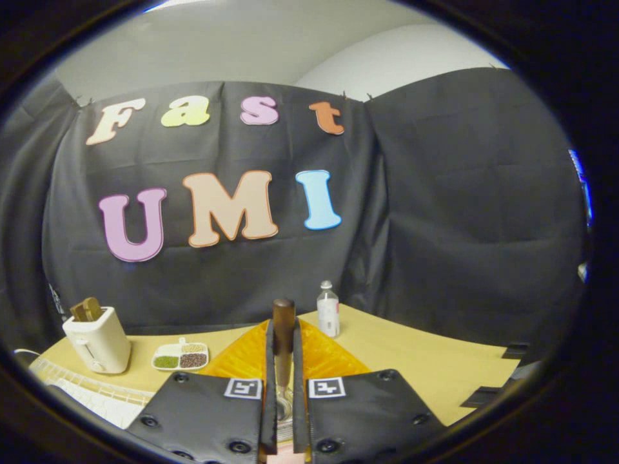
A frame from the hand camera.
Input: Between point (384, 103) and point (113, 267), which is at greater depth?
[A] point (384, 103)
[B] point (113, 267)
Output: A
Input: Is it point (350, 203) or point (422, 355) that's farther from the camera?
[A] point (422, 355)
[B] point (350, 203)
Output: B
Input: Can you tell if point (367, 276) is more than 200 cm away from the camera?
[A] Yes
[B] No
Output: B
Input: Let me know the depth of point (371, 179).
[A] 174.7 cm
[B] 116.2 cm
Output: B
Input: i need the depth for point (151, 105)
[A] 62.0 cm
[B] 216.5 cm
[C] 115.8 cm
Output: A
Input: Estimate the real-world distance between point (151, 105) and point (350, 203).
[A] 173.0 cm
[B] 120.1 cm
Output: B
